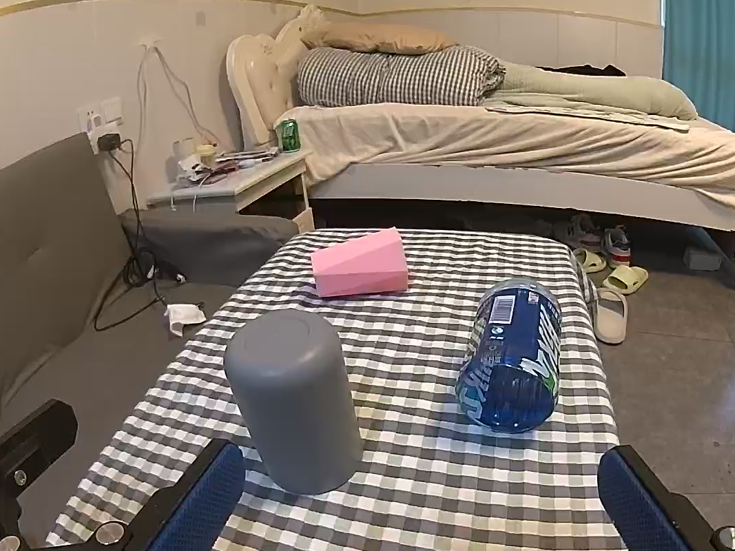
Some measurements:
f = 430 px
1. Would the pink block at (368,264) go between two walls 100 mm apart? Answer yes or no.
Yes
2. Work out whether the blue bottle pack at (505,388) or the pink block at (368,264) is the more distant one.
Depth comparison of the blue bottle pack at (505,388) and the pink block at (368,264): the farther is the pink block.
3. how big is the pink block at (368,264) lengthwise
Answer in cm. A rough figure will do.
The real-world length of the pink block at (368,264) comes to approximately 9 cm.
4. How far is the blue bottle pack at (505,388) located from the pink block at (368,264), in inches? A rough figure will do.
A string stretched from the blue bottle pack at (505,388) to the pink block at (368,264) would measure 9 in.
